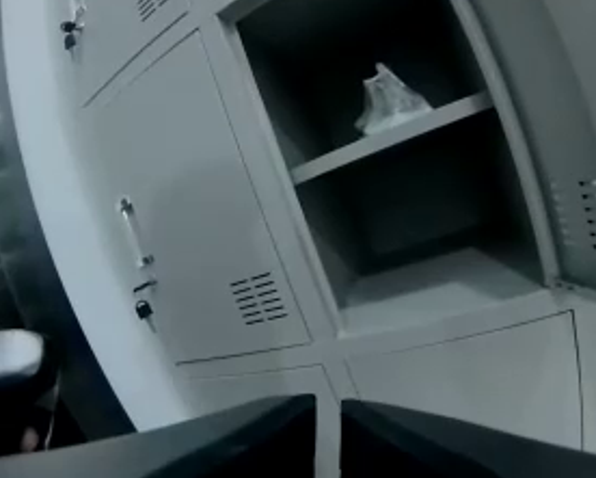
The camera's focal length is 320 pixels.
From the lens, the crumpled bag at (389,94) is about 374 millimetres away.
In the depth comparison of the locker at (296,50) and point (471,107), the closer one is point (471,107).
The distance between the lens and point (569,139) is 202 millimetres.
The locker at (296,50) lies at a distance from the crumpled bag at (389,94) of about 279 millimetres.
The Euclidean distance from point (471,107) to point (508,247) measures 241 millimetres.
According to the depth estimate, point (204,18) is 364 millimetres from the camera.
